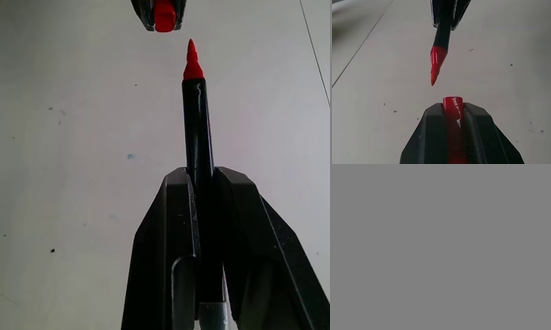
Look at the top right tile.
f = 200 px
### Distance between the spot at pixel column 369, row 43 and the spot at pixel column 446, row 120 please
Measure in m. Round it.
0.30 m

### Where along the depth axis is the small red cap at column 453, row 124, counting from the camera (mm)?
87 mm

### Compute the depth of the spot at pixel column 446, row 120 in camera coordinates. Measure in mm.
88 mm

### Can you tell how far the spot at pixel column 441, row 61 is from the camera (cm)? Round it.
13 cm

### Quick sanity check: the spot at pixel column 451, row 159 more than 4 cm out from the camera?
yes

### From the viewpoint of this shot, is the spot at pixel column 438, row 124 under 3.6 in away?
yes

